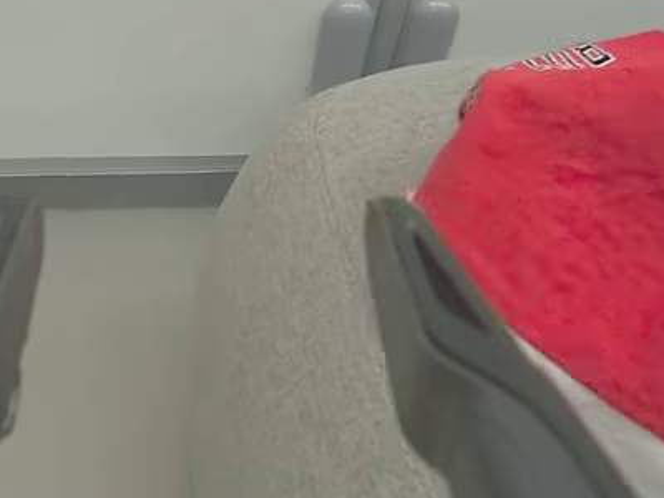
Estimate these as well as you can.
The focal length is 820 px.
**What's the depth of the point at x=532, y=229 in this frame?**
23.5 cm

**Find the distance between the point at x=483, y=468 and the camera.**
8.0 cm

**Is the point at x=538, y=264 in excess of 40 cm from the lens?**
No

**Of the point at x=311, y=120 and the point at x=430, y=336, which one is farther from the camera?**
The point at x=311, y=120

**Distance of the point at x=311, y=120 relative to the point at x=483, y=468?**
29.9 cm

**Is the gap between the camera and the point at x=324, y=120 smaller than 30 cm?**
No

